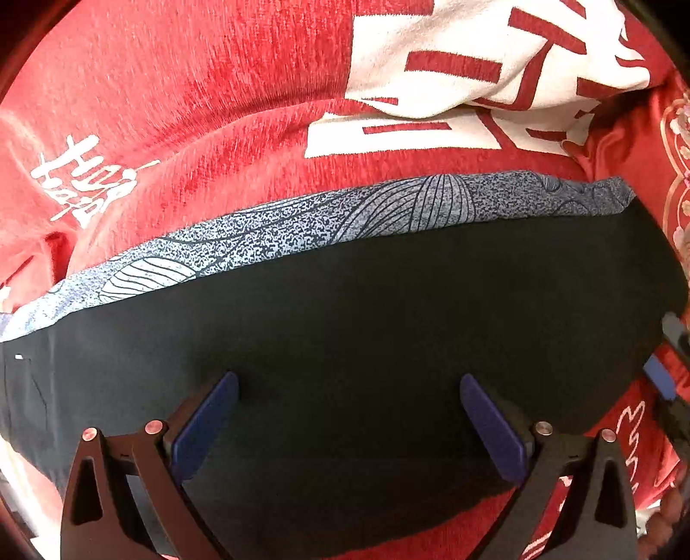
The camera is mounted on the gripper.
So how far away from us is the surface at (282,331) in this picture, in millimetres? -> Approximately 112 millimetres
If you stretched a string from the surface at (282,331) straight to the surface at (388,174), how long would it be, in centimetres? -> Approximately 11.6 centimetres
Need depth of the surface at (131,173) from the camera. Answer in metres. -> Approximately 0.192 metres
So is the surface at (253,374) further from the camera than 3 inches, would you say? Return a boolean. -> True
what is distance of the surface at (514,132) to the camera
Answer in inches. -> Approximately 7.2 inches
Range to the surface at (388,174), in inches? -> Approximately 6.2 inches
